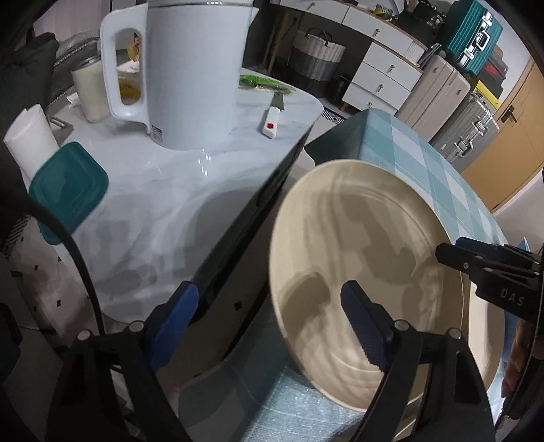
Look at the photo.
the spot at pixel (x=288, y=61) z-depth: 44 inches.
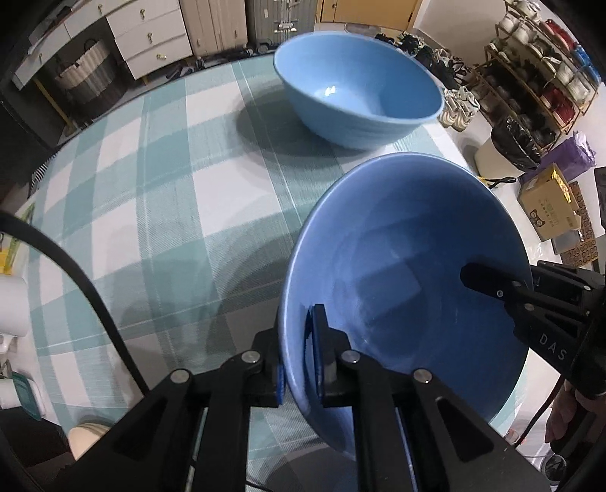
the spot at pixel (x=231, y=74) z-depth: 10 inches.
